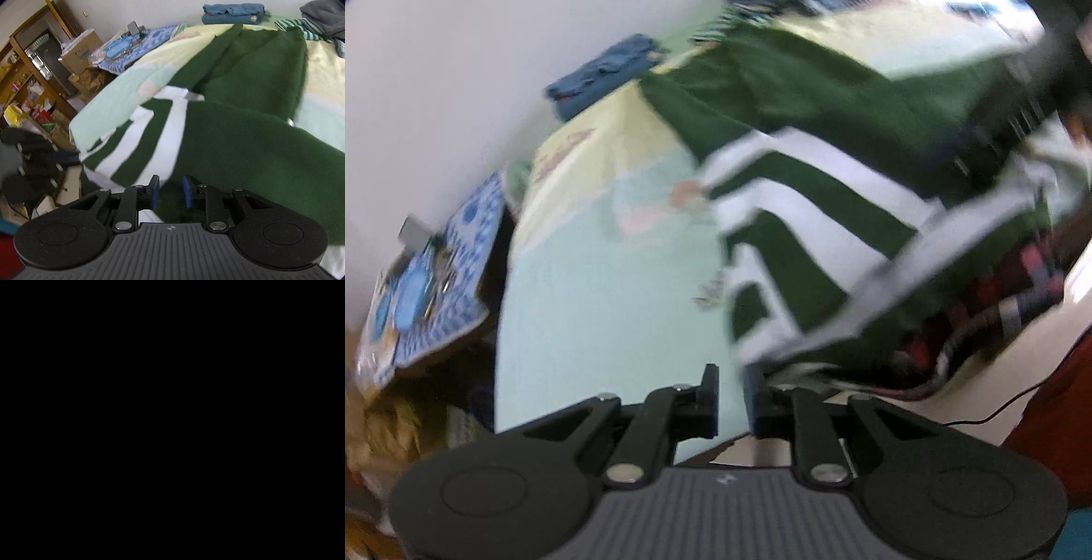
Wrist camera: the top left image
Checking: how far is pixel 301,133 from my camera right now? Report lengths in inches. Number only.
4.9
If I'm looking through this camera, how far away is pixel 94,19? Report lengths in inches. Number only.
47.8
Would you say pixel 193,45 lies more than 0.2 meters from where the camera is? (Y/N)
Y.
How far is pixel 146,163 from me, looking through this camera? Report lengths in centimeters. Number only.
19.1
